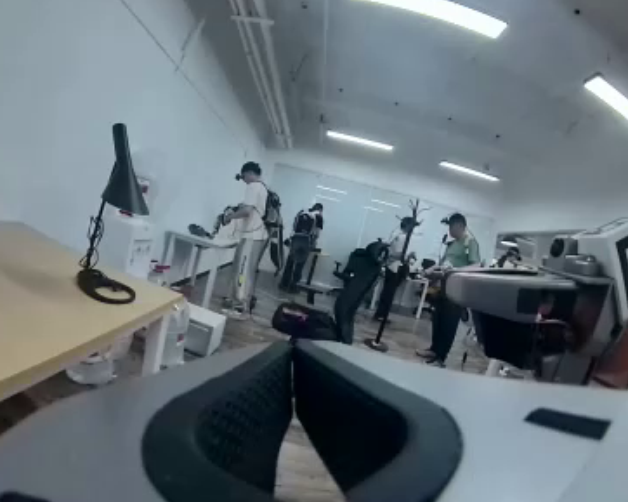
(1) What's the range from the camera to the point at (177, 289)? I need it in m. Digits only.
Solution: 2.91
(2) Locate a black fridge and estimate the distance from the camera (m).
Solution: not visible
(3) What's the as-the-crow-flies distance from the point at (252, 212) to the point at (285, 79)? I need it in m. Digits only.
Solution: 2.26
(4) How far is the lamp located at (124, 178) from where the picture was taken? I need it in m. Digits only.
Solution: 0.61
